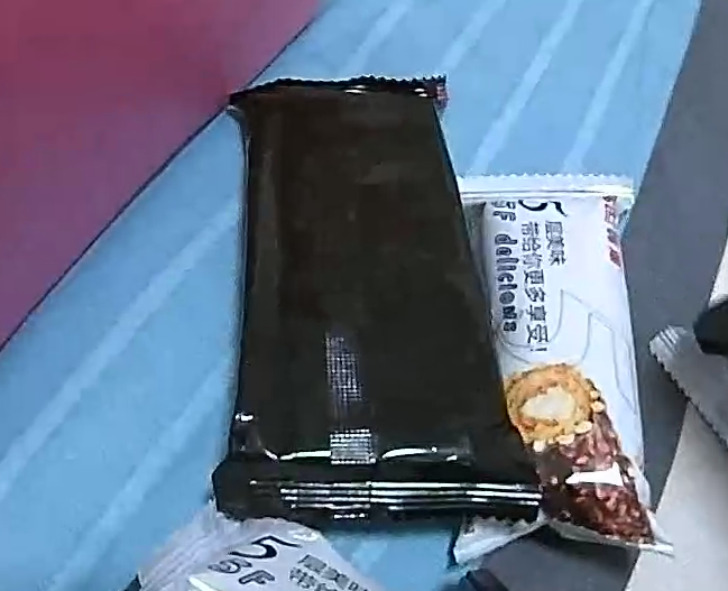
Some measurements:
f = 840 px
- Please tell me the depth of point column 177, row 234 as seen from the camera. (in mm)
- about 195mm
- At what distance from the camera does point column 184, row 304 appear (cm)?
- about 18.5cm
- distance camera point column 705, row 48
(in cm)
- about 30.3cm
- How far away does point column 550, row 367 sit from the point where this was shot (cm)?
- about 17.1cm
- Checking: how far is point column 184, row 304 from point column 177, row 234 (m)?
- about 0.020m
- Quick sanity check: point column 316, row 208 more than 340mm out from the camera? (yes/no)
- no
